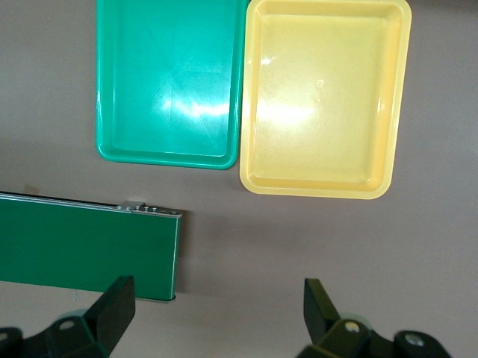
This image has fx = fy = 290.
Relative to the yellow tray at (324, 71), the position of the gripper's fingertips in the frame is lower.
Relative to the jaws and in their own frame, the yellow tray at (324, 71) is 16.0 cm to the right, 21.0 cm up and 36.4 cm forward.
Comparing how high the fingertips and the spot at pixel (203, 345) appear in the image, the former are higher.
